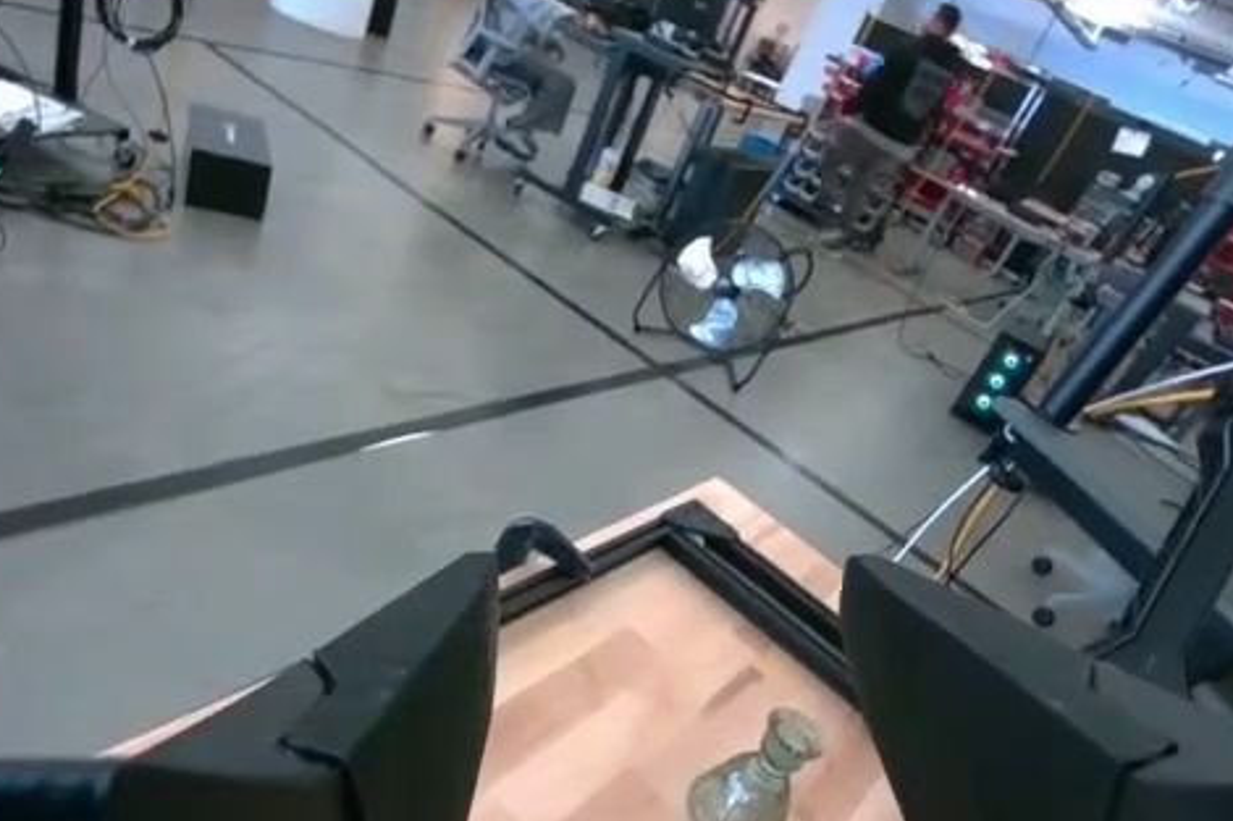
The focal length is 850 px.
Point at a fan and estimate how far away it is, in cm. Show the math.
Location: (727, 287)
Edges: (667, 260), (783, 328)
Span in pixels = sqrt((783 - 667)^2 + (328 - 260)^2) = 134 px
Actual span: about 56.6 cm
Depth = focal length * actual span / span in pixels = 850 * 56.6 / 134 = 359.0 cm
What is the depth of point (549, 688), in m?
0.619
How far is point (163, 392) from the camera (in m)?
2.097
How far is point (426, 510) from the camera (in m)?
2.112
